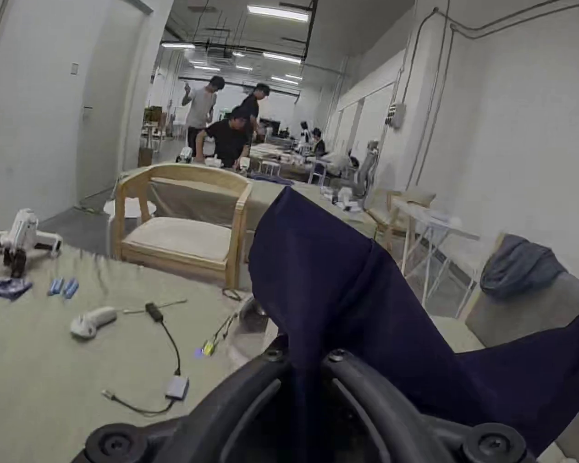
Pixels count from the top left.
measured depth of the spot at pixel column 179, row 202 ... 5.6 feet
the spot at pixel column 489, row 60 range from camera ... 7.0 feet
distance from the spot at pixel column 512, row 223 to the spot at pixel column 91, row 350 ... 9.6 feet
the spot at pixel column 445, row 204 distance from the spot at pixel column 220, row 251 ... 10.1 feet
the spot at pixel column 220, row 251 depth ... 3.5 feet
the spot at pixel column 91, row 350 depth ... 1.4 feet
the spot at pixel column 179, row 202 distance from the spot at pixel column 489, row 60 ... 12.6 feet
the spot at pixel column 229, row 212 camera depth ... 5.8 feet
